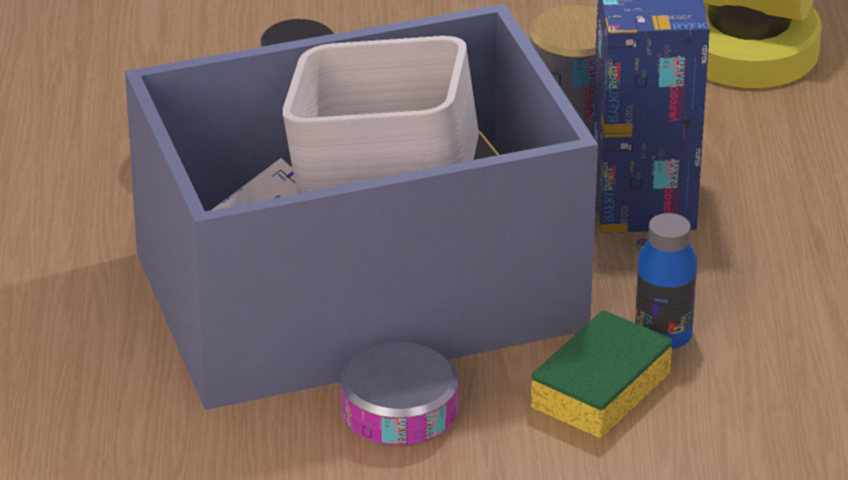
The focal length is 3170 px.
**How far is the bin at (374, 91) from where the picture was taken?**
The depth is 2.40 metres.

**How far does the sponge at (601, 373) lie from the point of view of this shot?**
2.29 metres from the camera.

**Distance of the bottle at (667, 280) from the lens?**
Roughly 2.33 metres.

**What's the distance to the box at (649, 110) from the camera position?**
I'd estimate 2.42 metres.

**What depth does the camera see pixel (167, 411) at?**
I'd say 2.31 metres.

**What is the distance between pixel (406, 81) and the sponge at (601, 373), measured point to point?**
Straight line: 0.28 metres.

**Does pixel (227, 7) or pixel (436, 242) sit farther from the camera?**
The farther one is pixel (227, 7).

